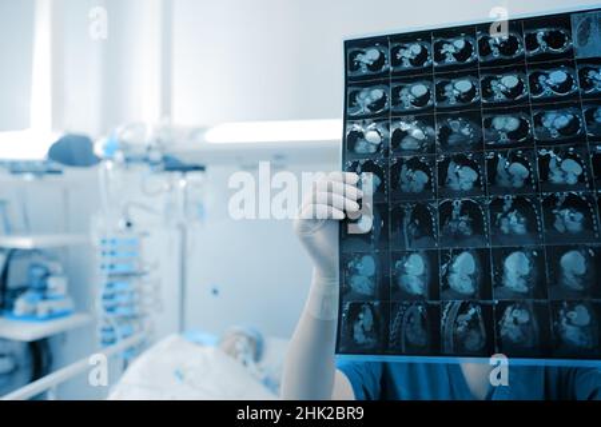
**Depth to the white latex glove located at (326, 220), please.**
It's 58.1 centimetres away.

